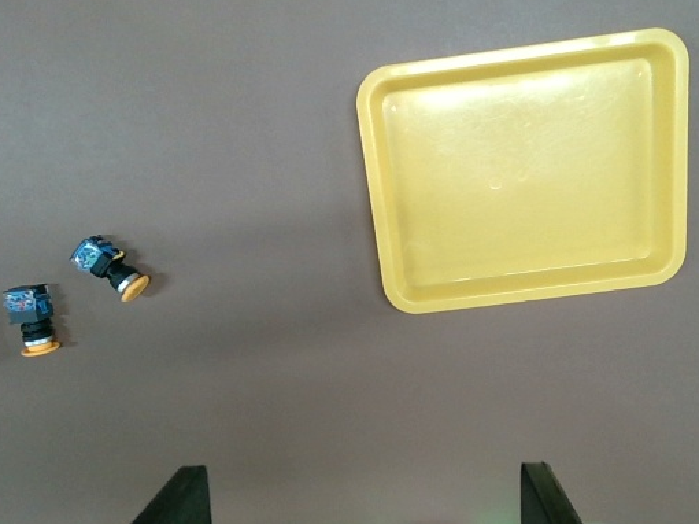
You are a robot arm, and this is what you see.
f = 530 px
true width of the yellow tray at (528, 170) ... 33.5 centimeters
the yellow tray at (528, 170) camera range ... 57.6 centimeters
